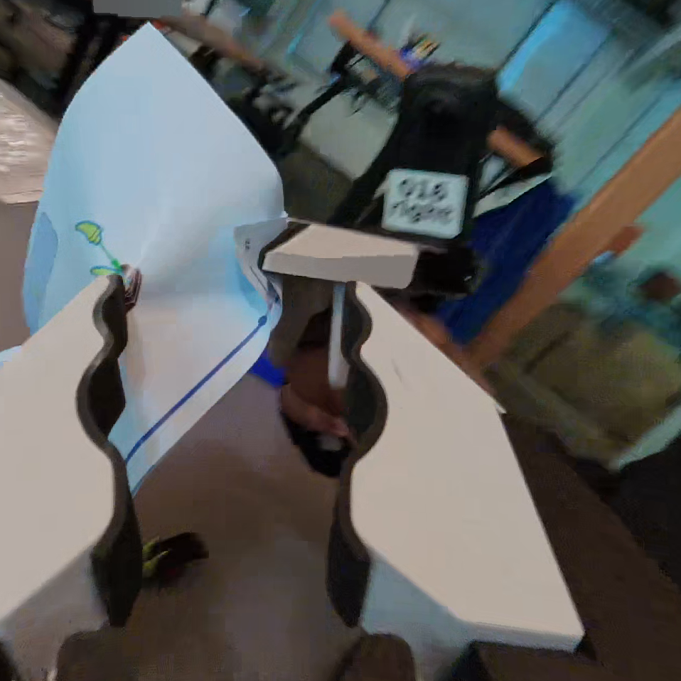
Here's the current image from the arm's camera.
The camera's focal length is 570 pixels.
> Estimate how far the surface at (x=373, y=495) lies from the surface at (x=554, y=420) in the physical scene.
450.1 centimetres
> What is the depth value of the surface at (x=373, y=495)?
8.0 centimetres
> Work out which of the surface at (x=145, y=564) and the surface at (x=345, y=328) is closer to the camera.
the surface at (x=345, y=328)
> camera distance: the surface at (x=554, y=420) less than the surface at (x=451, y=371)? Write 1 for yes and 0 for no.
0
> The surface at (x=511, y=127) is less than 100 centimetres from camera, true? Write 1 for yes and 0 for no.
0
> How far would I have to move to get from the surface at (x=345, y=328) to the surface at (x=511, y=127) in a straight line?
172.1 centimetres
> From this vantage point, how far off is the surface at (x=435, y=405)?
9.8 centimetres
